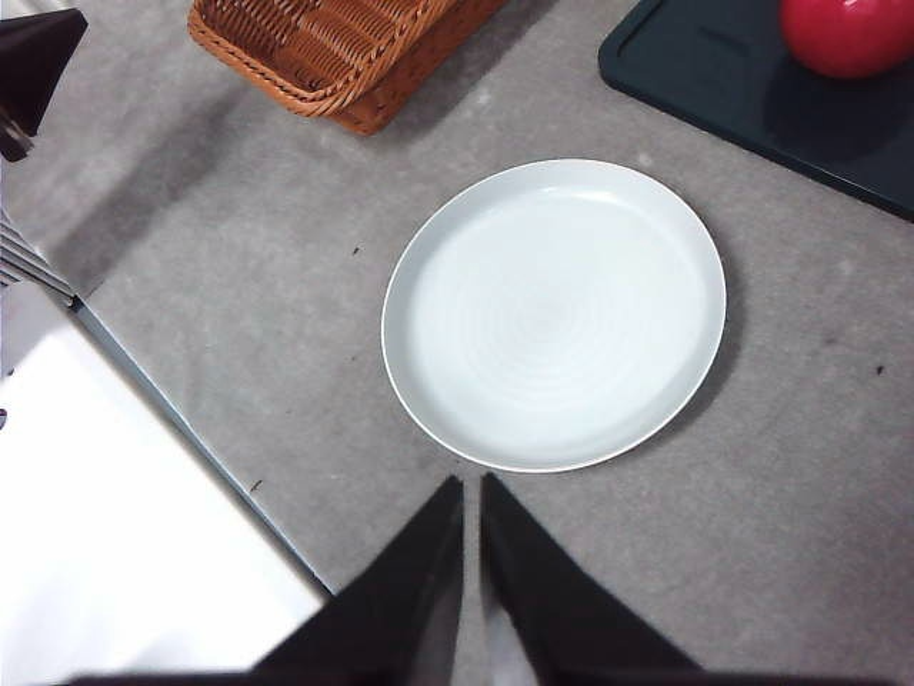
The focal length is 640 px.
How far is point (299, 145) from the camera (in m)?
0.476
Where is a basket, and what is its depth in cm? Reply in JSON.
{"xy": [319, 50], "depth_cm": 50.3}
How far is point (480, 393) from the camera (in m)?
0.350
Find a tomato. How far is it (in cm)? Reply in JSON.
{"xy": [846, 39], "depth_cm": 32.2}
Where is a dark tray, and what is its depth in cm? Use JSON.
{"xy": [711, 63], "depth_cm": 39.1}
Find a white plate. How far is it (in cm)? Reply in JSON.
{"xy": [557, 299], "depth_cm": 36.0}
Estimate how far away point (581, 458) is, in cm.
31.1
